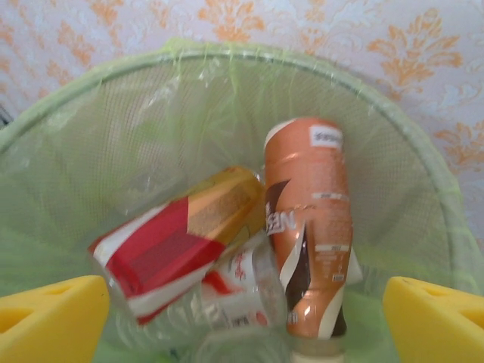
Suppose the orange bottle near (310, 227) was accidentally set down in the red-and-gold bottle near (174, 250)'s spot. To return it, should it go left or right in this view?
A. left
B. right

B

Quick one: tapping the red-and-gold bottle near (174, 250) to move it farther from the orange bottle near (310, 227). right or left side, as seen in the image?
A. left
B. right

B

